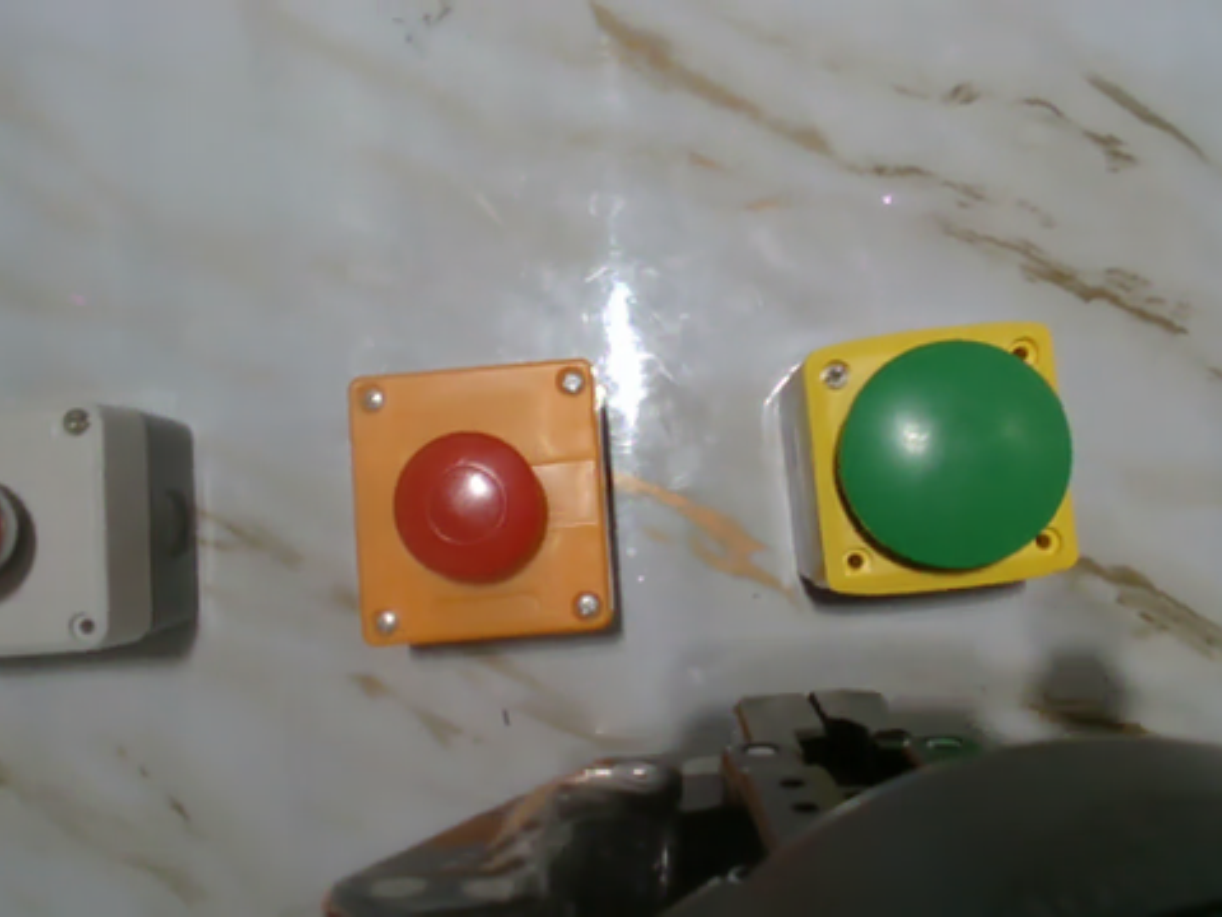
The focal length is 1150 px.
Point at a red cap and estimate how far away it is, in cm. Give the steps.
Position in the image: (469, 500)
Edge pixels: (395, 508), (546, 508)
Size in the image = 546 - 395 = 151 px
Physical size ≈ 4.0 cm
Distance from the camera = focal length * physical size / size in the image = 1150 * 4.0 / 151 = 30.5 cm
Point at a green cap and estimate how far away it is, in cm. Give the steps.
Position in the image: (955, 436)
Edge pixels: (838, 455), (1070, 455)
Size in the image = 1070 - 838 = 232 px
Physical size ≈ 6.0 cm
Distance from the camera = focal length * physical size / size in the image = 1150 * 6.0 / 232 = 29.7 cm
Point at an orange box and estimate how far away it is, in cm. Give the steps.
Position in the image: (525, 406)
Edge pixels: (470, 370), (490, 637)
Size in the image = sqrt((490 - 470)^2 + (637 - 370)^2) = 268 px
Physical size ≈ 7.7 cm
Distance from the camera = focal length * physical size / size in the image = 1150 * 7.7 / 268 = 33.0 cm
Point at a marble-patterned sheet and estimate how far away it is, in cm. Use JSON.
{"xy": [184, 207], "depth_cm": 40.2}
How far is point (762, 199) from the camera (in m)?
0.40
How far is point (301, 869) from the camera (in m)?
0.39
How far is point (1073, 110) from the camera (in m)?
0.40
